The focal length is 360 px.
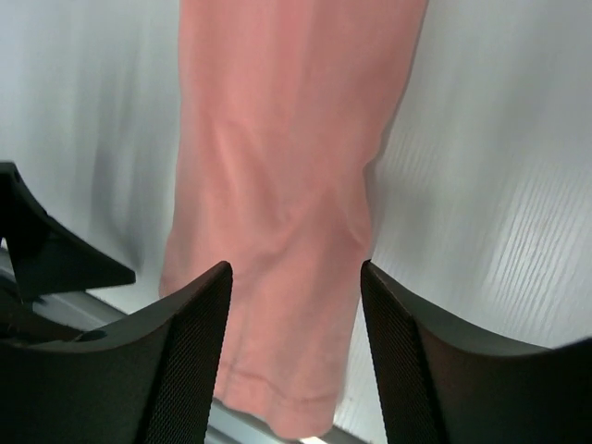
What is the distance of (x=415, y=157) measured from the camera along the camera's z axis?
0.206 meters

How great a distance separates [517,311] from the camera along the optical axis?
0.198m

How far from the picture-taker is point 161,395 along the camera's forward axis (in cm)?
7.3

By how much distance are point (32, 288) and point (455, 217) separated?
0.299 metres

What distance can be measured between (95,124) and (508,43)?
0.981 feet

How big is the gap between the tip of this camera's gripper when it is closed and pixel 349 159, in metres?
0.095

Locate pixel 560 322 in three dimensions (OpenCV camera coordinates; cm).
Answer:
(13.9, 5.2, 19.1)

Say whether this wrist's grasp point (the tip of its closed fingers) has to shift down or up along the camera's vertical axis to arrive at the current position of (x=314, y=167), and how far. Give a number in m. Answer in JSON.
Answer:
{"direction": "up", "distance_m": 0.052}

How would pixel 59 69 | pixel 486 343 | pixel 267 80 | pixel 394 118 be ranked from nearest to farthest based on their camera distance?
pixel 486 343, pixel 394 118, pixel 267 80, pixel 59 69

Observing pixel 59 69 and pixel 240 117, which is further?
pixel 59 69

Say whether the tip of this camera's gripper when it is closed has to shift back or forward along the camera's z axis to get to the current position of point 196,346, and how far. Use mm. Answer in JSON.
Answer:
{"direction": "back", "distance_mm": 53}

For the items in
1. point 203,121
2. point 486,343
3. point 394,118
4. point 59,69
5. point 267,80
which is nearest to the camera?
point 486,343

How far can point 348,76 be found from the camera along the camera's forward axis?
0.700 feet

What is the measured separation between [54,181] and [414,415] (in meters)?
0.363

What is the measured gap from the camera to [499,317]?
20.2cm

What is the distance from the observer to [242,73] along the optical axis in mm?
237

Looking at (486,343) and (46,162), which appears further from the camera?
(46,162)

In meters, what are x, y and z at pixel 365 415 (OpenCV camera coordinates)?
(0.045, 0.130, 0.245)

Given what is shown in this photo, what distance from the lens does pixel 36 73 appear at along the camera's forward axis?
1.037 ft

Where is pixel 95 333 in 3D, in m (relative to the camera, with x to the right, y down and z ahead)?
(-0.043, 0.023, 0.074)

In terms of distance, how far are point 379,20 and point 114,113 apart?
0.214m

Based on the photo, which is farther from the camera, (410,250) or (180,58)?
(180,58)

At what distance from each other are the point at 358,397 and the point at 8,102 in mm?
401

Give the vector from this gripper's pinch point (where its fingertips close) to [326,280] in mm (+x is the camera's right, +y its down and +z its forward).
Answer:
(19, 20, 86)

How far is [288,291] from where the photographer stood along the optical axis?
245 millimetres

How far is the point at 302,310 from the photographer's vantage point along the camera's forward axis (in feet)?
0.799

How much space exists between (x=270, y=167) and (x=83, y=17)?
0.205 meters
